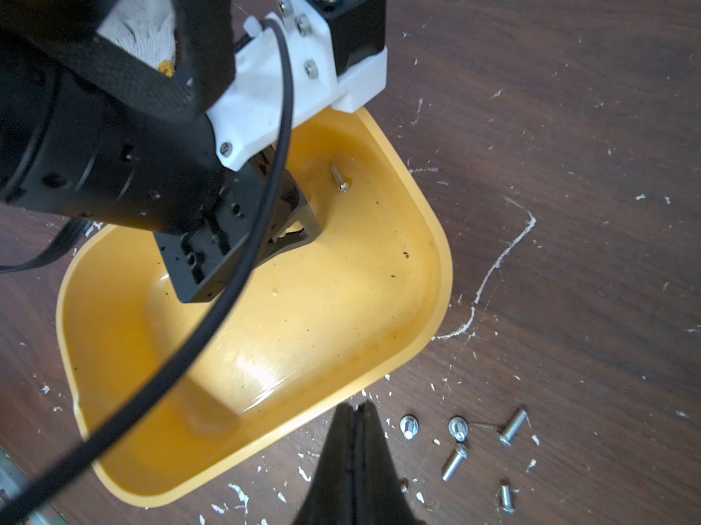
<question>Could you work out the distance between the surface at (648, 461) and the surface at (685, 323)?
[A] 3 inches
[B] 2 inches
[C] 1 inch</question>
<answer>[A] 3 inches</answer>
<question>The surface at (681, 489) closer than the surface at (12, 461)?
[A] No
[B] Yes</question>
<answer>[B] Yes</answer>
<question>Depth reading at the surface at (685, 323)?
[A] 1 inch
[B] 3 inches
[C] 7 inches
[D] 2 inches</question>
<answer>[C] 7 inches</answer>
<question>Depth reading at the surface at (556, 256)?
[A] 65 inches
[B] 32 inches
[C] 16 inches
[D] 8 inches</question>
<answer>[D] 8 inches</answer>
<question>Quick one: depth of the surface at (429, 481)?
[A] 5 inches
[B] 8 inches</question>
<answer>[B] 8 inches</answer>
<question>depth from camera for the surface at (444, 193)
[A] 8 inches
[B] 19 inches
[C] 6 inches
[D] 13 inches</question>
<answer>[A] 8 inches</answer>
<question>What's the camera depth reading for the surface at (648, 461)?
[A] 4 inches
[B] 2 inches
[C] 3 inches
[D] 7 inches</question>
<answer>[D] 7 inches</answer>
